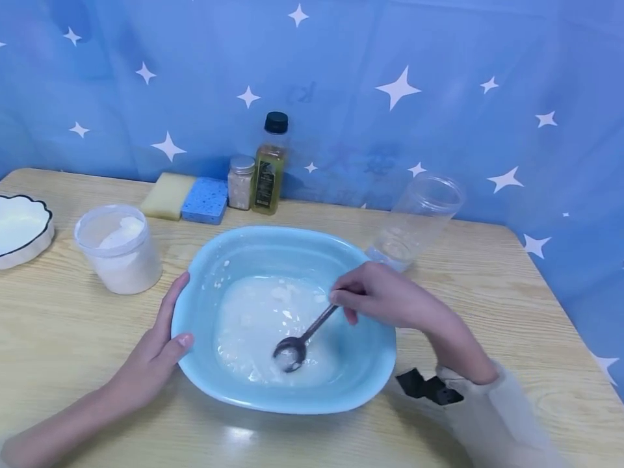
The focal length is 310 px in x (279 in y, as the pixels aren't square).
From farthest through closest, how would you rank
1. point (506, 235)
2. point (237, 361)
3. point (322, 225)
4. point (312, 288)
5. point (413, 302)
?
point (506, 235), point (322, 225), point (312, 288), point (237, 361), point (413, 302)

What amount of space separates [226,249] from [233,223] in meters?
0.14

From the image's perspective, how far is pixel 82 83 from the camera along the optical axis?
0.45 m

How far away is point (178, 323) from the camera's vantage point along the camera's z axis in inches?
12.09

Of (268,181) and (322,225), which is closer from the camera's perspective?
(268,181)

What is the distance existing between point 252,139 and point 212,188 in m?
0.13

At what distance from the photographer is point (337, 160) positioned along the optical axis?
539 mm

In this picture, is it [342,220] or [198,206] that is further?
[342,220]

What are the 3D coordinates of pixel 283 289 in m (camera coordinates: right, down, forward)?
(-0.042, 0.092, 0.456)

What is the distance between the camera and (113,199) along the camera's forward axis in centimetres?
51.7

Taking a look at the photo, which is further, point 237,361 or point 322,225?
point 322,225

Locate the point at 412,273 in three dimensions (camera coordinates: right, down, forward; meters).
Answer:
(0.168, 0.075, 0.543)

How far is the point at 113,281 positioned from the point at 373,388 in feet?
1.13

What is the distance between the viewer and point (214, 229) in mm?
521

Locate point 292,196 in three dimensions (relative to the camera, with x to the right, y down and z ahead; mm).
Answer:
(-40, -83, 600)

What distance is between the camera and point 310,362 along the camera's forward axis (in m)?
0.38

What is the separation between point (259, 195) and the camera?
536 mm

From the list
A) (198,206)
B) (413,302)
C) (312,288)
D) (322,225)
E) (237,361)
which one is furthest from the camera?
(322,225)

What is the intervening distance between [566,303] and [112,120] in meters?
0.88

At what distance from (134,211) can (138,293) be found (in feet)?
0.43

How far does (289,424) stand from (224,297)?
18.5 centimetres

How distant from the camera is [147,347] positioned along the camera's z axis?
11.68 inches

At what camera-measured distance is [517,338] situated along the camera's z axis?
0.49 m
